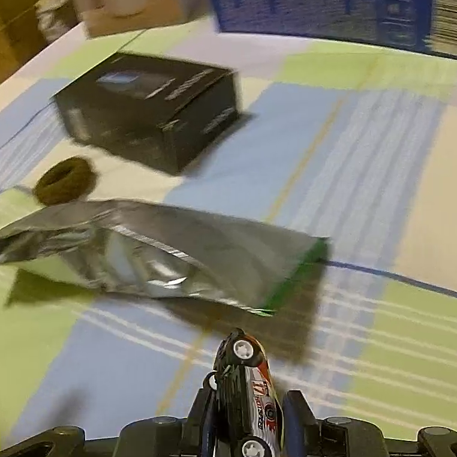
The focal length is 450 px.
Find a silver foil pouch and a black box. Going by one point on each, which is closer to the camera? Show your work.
Silver foil pouch: at (155, 264), depth ≈ 19.8 cm
Black box: at (149, 111), depth ≈ 26.8 cm
Comparison: 19.8 < 26.8
Closer: silver foil pouch
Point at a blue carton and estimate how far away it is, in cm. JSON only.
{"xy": [347, 9], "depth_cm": 34.9}
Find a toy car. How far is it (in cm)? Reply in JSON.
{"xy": [246, 420], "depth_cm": 12.9}
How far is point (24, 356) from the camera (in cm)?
22.7
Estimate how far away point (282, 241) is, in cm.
22.0
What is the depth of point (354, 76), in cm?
33.6
